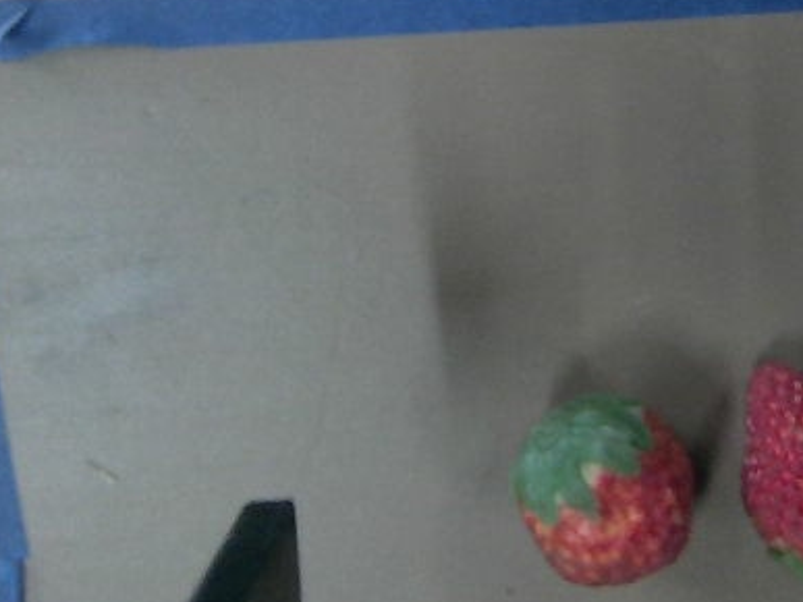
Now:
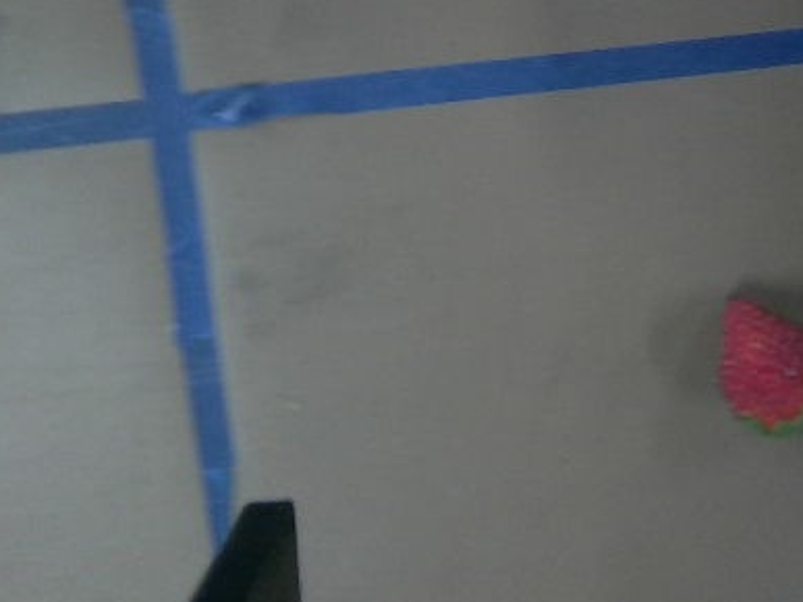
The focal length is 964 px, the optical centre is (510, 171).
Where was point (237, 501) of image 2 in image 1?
out of view
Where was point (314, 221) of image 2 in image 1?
[124, 206]
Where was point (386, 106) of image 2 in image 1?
[230, 41]
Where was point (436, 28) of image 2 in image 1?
out of view
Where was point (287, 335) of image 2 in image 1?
[87, 371]
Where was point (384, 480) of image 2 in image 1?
hidden
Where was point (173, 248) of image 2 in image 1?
out of view
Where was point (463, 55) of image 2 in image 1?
out of view
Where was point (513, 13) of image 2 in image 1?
out of view
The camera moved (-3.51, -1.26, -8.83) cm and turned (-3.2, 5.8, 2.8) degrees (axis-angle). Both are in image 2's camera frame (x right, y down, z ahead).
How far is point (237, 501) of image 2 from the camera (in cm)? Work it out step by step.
Match in image 1: out of view, so can't triangulate
Estimated depth ~ 27.4 cm
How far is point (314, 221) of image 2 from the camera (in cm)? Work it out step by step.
Match in image 1: (124, 206)
Lens distortion: small
Corrected for the turn = (124, 206) rotated by (3.2, -5.8, -2.8) degrees = (7, 175)
Parallax in x = 7 - 314 = -307 px
Pixels from centre = 7 - 510 = -503 px
Depth = (focal length * move right - pixels from centre * move ahead) / parallax = (964 * (-3.51) - (-503) * (-8.83)) / (-307) = (-3383.64 - 4441.49) / (-307) = -7825.13 / (-307) = 25.5 cm
